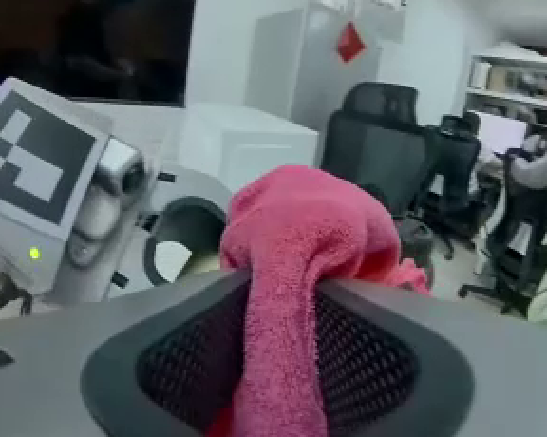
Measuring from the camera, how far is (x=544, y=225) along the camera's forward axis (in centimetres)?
112.7

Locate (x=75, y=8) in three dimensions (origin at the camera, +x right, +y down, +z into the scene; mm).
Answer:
(-606, -569, 598)

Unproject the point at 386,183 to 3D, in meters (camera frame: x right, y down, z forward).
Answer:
(0.435, -0.121, 1.064)

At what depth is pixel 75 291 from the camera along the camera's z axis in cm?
13.3

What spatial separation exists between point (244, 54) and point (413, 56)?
53.43 inches

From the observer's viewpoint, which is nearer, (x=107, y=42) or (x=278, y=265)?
(x=278, y=265)

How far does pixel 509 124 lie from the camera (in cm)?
196.7

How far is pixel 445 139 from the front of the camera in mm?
1888

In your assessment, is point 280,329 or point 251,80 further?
point 251,80

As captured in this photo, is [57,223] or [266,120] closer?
[57,223]

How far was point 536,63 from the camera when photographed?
1906 millimetres

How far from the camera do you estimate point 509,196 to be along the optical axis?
1.325 meters

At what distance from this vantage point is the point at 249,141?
702 millimetres

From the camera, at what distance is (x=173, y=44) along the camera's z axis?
787 mm

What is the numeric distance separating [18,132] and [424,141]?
1.100 meters

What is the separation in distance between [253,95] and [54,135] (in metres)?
1.510

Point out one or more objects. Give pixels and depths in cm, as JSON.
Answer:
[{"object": "pink cloth", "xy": [302, 217], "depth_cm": 10.6}]

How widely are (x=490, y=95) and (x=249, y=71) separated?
253.1cm
